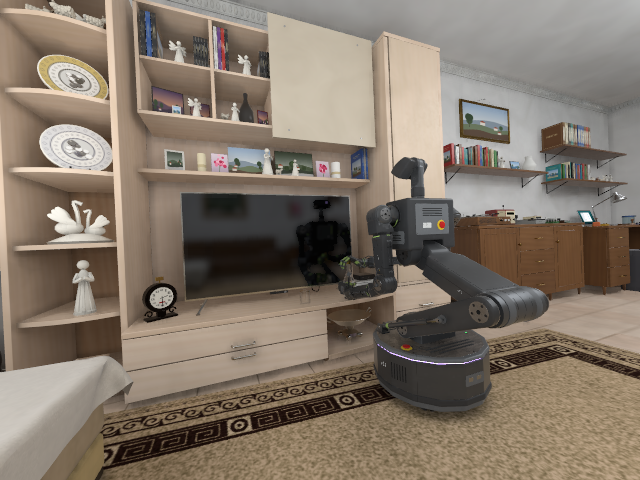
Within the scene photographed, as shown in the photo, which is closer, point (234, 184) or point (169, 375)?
point (169, 375)

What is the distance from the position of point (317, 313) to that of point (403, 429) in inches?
27.26

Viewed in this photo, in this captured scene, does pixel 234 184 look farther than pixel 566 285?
No

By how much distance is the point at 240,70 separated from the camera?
1.93 m

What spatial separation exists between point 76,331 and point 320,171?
190.7 centimetres

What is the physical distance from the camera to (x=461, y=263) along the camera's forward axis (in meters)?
1.06

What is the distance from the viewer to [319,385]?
128.0cm

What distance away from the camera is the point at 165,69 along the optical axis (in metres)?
1.52

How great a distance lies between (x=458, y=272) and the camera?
0.98 meters

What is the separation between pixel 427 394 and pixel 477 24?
2917mm

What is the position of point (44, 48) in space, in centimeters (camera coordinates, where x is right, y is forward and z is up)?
(-144.5, 132.4, 100.5)

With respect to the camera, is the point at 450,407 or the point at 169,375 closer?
the point at 450,407

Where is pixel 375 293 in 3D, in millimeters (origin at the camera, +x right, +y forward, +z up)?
(264, 1200, -254)

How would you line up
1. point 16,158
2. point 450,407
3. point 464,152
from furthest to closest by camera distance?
point 464,152 > point 16,158 > point 450,407

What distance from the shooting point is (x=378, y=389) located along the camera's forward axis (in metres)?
1.23

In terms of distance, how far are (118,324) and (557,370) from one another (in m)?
2.58

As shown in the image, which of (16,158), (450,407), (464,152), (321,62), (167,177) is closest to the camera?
(450,407)

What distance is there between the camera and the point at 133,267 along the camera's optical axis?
1.36 m

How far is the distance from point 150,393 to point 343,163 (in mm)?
2016

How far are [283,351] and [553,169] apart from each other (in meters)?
3.91

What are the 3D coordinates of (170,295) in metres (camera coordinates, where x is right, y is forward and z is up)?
(-0.825, 1.393, -0.306)

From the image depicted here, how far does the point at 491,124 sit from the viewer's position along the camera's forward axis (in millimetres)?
2930

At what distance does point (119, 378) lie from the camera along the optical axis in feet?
2.76
